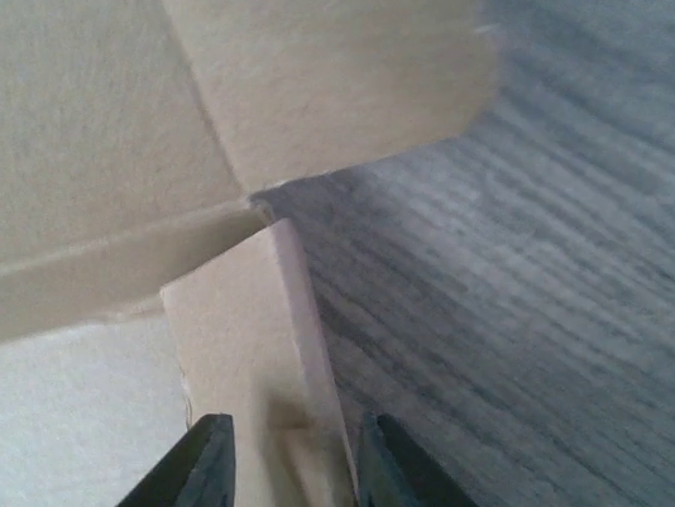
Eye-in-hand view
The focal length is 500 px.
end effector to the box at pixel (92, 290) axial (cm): 7.1
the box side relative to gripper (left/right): left
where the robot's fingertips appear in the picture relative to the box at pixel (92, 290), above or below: below
